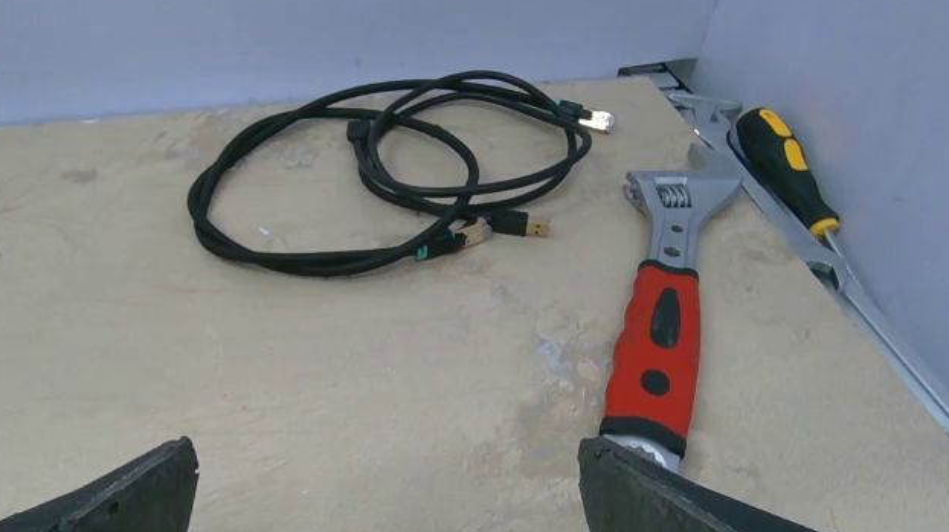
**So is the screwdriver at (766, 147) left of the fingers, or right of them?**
right

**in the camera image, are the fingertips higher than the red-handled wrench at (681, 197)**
No

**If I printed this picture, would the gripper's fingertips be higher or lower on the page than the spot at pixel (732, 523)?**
Higher

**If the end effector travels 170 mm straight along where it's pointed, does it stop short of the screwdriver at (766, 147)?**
Yes

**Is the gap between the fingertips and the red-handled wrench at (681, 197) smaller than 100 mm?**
No

